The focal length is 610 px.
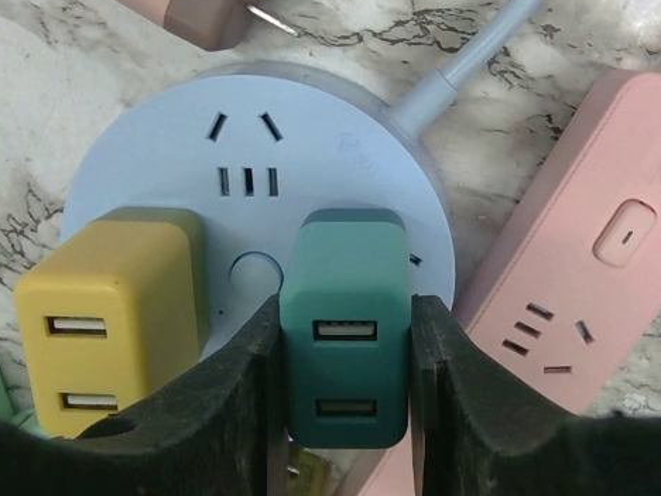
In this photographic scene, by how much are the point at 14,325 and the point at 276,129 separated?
12.7 cm

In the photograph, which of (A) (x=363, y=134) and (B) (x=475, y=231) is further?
(B) (x=475, y=231)

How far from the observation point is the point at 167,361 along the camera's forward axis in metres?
0.14

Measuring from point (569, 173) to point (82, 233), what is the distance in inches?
4.63

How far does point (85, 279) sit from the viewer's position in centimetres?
12.5

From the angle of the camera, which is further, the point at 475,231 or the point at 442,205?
the point at 475,231

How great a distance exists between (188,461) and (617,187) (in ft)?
0.43

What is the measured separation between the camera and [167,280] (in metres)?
0.14

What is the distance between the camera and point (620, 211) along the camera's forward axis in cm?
15.0

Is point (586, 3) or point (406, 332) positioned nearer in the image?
point (406, 332)

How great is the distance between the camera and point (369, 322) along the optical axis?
12.4 centimetres

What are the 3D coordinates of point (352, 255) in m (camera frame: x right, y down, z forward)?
(0.005, 0.001, 0.133)

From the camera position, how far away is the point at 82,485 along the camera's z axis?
0.137ft

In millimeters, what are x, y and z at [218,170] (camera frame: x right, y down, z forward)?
(-28, -20, 158)

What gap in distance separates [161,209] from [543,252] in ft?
0.33

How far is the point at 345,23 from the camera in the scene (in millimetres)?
169

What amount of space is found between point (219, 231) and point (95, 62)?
0.214 ft

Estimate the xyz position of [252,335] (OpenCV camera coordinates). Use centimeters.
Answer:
(-1.4, 1.6, 11.6)

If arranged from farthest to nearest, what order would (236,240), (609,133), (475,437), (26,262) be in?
(26,262)
(236,240)
(609,133)
(475,437)

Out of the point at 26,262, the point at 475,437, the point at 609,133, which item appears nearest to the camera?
the point at 475,437

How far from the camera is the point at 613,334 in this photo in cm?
16.3

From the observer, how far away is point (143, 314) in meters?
0.13

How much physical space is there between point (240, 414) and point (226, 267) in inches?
3.57
